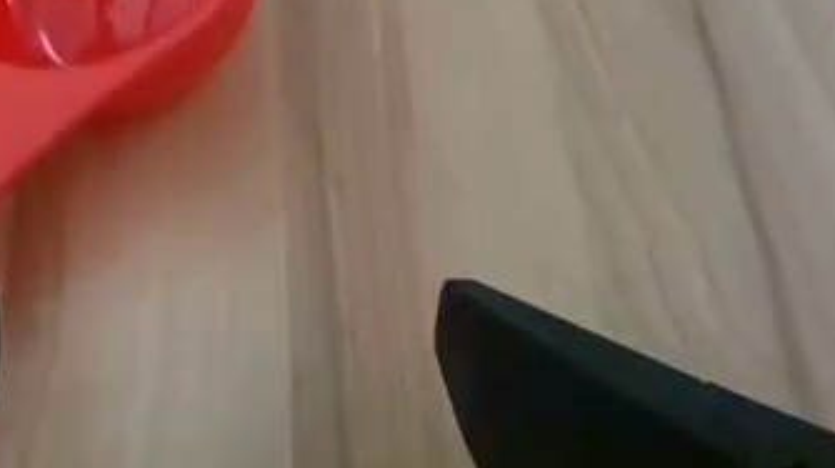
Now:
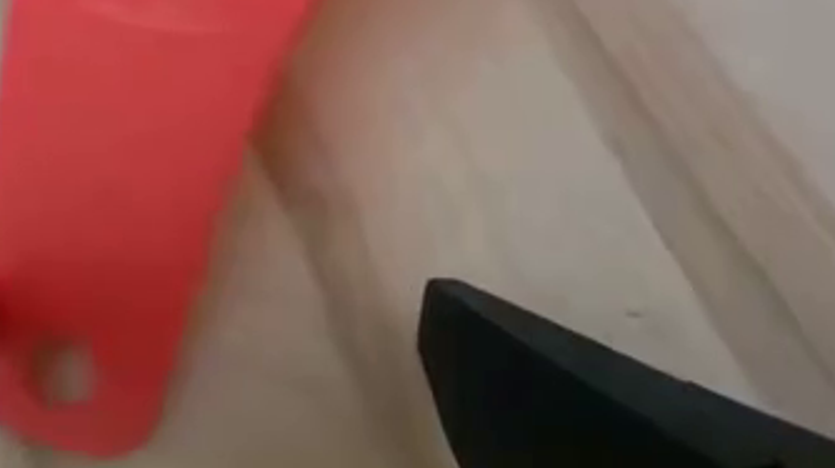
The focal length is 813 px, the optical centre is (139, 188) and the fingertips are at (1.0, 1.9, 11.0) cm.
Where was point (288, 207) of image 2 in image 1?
[9, 320]
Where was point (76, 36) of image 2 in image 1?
out of view
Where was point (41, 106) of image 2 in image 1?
out of view
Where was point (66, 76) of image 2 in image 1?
out of view
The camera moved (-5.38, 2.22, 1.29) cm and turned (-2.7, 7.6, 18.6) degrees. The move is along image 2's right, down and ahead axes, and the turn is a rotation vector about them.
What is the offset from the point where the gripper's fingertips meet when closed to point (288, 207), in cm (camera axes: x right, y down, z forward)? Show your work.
Match in image 1: (9, 320)
Lens distortion: small
With the camera's turn undone = (9, 320) rotated by (2.7, -7.6, -18.6) degrees = (-57, 337)
Shift in x = -57 - 288 = -345 px
Pixels from centre = -57 - 139 = -196 px
Depth = (focal length · move right - pixels from centre · move ahead) / shift = (813 · (-5.38) - (-196) · 1.29) / (-345) = (-4373.94 - (-252.84)) / (-345) = -4121.1 / (-345) = 11.9 cm
Right of the camera = (x - centre x) · depth / focal length = (288 - 139) · 11.9 / 813 = 2.2 cm
Down from the camera = (y - centre y) · depth / focal length = (207 - 188) · 11.9 / 813 = 0.3 cm
From the fingertips = (right, down, depth) - fingertips = (2.2, 0.3, 11.9) - (1.0, 1.9, 11.0) = (1.2, -1.6, 0.9) cm
Between the fingers? maybe
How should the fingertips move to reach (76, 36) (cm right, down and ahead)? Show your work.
Match in image 1: out of view, so can't triangulate
Depth by eye ≈ 10.8 cm
Right of the camera = (x - centre x) · depth / focal length = (76 - 139) · 10.8 / 813 = -0.8 cm
Down from the camera = (y - centre y) · depth / focal length = (36 - 188) · 10.8 / 813 = -2.0 cm
From the fingertips = (right, down, depth) - fingertips = (-0.8, -2.0, 10.8) - (1.0, 1.9, 11.0) = (-1.8, -3.9, -0.2) cm
Between the fingers? no
